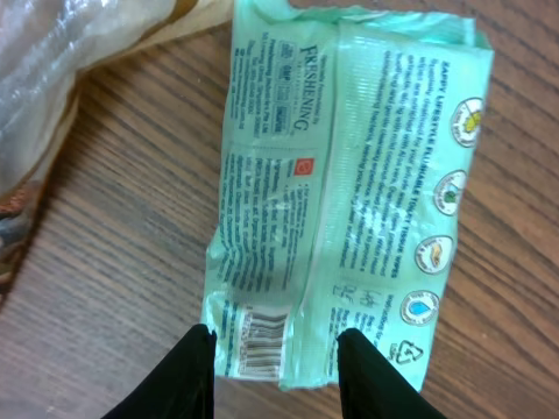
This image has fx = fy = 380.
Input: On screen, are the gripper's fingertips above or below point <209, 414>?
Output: above
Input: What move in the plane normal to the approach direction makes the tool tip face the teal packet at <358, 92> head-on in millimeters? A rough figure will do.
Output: right: 17, up: 59
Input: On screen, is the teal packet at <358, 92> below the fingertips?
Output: no
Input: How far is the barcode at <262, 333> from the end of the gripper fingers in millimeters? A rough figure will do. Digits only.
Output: 23
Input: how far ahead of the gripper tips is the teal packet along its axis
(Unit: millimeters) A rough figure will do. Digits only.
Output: 22
